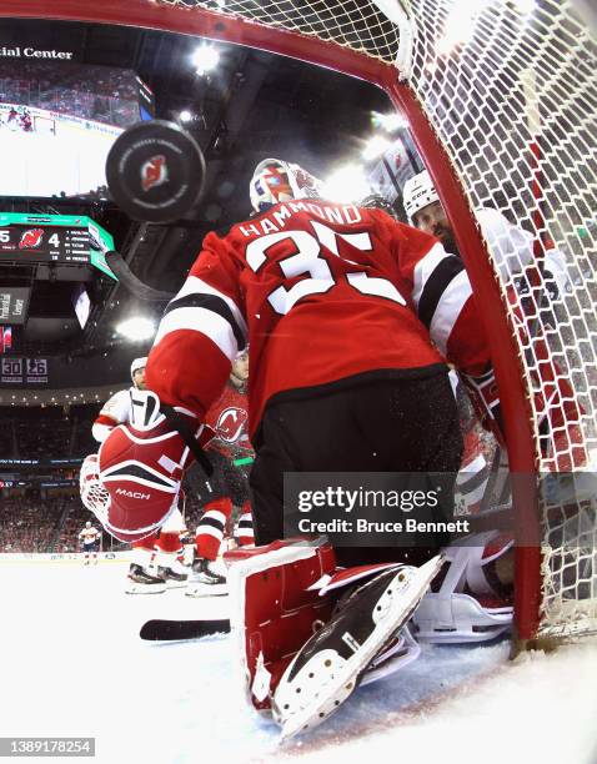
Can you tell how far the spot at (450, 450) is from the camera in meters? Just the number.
2.21
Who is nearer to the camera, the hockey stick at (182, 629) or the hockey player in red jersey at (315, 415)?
hockey player in red jersey
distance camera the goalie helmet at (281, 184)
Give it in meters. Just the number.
2.74
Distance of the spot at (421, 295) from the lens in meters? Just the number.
2.47
